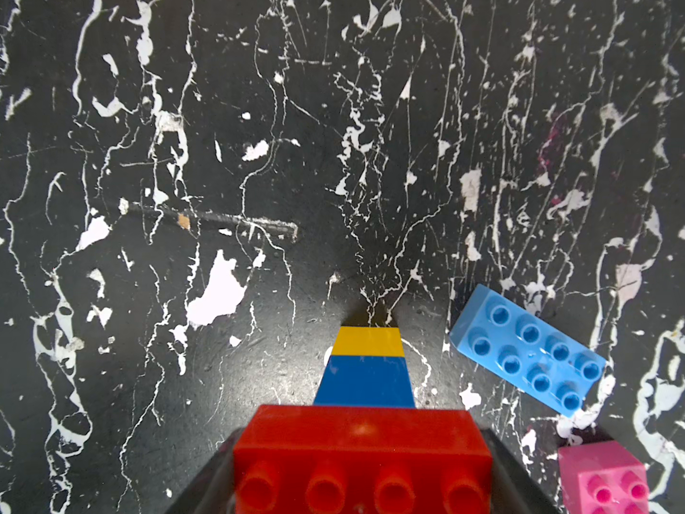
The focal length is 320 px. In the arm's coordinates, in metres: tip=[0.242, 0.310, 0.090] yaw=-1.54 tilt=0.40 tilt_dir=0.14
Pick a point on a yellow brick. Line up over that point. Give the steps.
Yellow brick: at (368, 342)
Where the gripper would land: (369, 443)
Offset right in the image ≈ -0.003 m
Offset up in the image ≈ 0.011 m
Image right, in the arm's axes = (cos(yaw), sin(yaw)) = (cos(-1.54), sin(-1.54)) = (0.031, -1.000)
Image up, in the arm's axes = (-sin(yaw), cos(yaw)) = (1.000, 0.031)
Move = offset right × image right + offset up × image up = -0.003 × (0.031, -1.000) + 0.011 × (1.000, 0.031) = (0.011, 0.003) m
New position = tip + move = (0.242, 0.310) + (0.011, 0.003) = (0.253, 0.313) m
Distance to move = √(0.011² + 0.003²) = 0.011 m
Lined up before the move (within 0.02 m)? 0.011 < 0.02, so yes
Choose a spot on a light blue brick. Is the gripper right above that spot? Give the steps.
Light blue brick: at (529, 351)
Where the gripper would land: (369, 443)
Offset right in the image ≈ 0.074 m
Offset up in the image ≈ 0.007 m
Image right, in the arm's axes = (cos(yaw), sin(yaw)) = (cos(-1.54), sin(-1.54)) = (0.031, -1.000)
Image up, in the arm's axes = (-sin(yaw), cos(yaw)) = (1.000, 0.031)
Move = offset right × image right + offset up × image up = 0.074 × (0.031, -1.000) + 0.007 × (1.000, 0.031) = (0.009, -0.074) m
New position = tip + move = (0.242, 0.310) + (0.009, -0.074) = (0.251, 0.236) m
Distance to move = √(0.009² + (-0.074)²) = 0.075 m
Lined up (within 0.02 m)? 0.075 ≥ 0.02, so no
